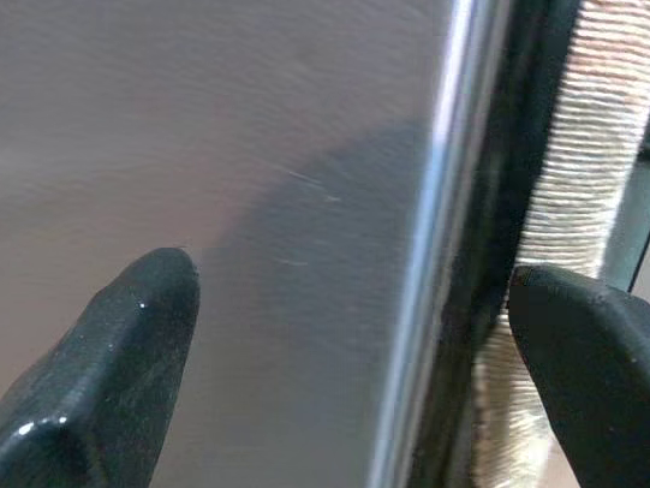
Prompt: Determine whether the point at <357, 328> is located at a distance greater than 30 centimeters from the camera. Answer in JSON.
Response: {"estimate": false}

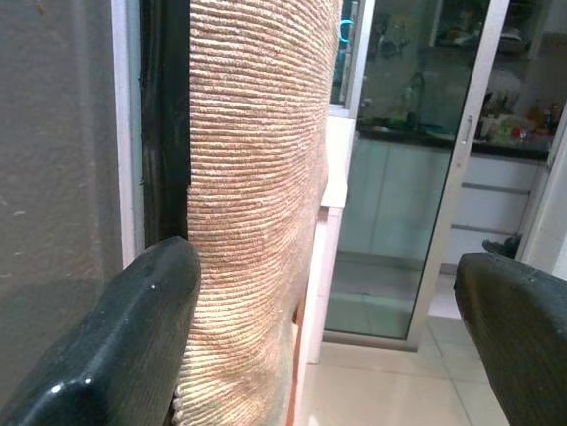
Prompt: Determine whether the point at <245, 370> is located at a distance greater than 25 centimeters from the camera. Answer in JSON.
Response: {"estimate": false}

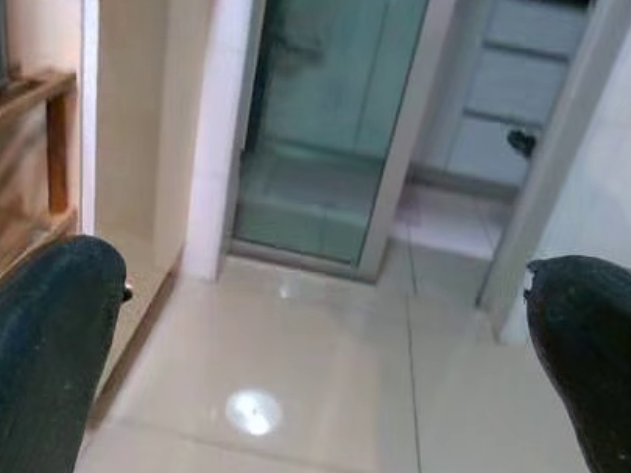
Prompt: Determine whether the point at <223, 38> is located at a distance greater than 80 centimeters from the camera. Answer in JSON.
Response: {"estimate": true}

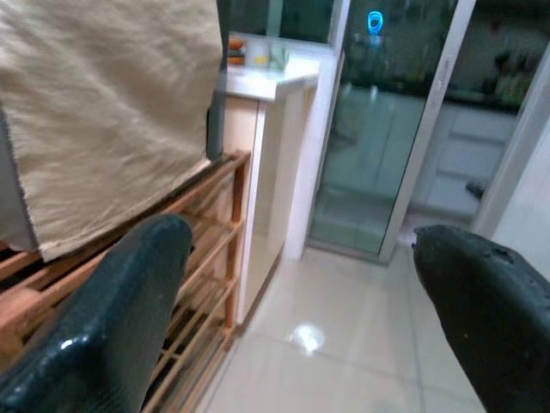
Prompt: Determine whether the point at <466, 346> is located at a distance greater than 5.7 centimeters from the camera. Answer in JSON.
Response: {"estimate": true}

